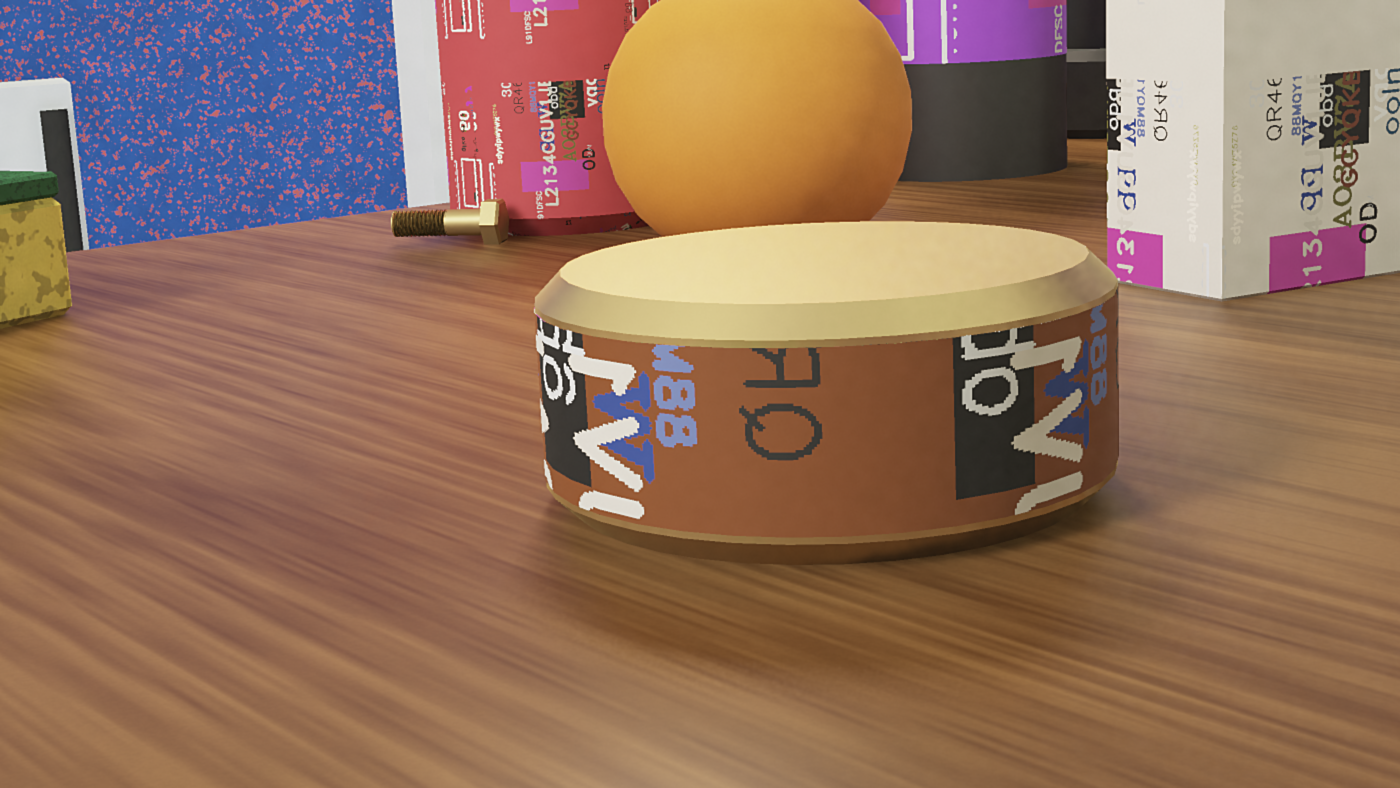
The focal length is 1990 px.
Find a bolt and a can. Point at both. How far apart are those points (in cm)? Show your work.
Bolt: pixel (456, 222), depth ≈ 58.0 cm
Can: pixel (829, 389), depth ≈ 25.3 cm
Offset in the image plane ≈ 10.0 cm
Depth offset = 58.0 - 25.3 = 32.7 cm
Distance = √(offset in the image plane² + depth offset²) = √(10.0² + 32.7²) = 34.2 cm
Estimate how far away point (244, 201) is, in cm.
315.7
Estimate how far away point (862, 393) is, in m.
0.253
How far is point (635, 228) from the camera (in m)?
0.600
